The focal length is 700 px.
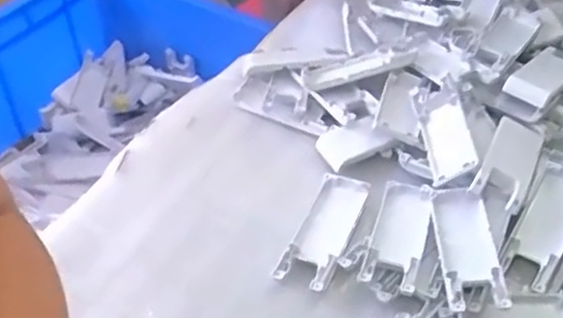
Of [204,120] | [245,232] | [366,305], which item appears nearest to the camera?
[366,305]

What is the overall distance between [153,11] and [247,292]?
55.6 cm

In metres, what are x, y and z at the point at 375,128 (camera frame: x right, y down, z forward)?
(0.077, -0.025, 0.574)

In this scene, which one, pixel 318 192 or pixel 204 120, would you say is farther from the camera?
pixel 204 120

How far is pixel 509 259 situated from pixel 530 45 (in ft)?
0.748

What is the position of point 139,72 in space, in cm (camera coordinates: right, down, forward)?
(-20.0, -12.2, 100.5)

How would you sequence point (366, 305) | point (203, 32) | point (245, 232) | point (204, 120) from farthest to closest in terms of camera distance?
1. point (203, 32)
2. point (204, 120)
3. point (245, 232)
4. point (366, 305)

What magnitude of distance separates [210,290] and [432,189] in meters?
0.184

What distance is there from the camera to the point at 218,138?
618 mm

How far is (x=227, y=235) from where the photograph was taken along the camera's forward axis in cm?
54.5

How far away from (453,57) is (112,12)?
1.765ft

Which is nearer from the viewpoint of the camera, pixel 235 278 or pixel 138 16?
pixel 235 278

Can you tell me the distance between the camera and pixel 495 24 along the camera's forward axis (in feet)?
2.185

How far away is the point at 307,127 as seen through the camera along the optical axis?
0.615m

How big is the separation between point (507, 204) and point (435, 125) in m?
0.097

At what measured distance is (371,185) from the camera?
1.821 ft

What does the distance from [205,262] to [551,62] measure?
36.6cm

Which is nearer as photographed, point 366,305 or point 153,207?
point 366,305

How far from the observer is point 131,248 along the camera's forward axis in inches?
20.75

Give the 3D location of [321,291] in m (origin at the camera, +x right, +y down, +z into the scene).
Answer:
(0.028, 0.093, 0.498)

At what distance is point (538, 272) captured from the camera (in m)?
0.503

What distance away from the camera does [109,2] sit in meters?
0.965

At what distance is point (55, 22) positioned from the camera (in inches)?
37.83
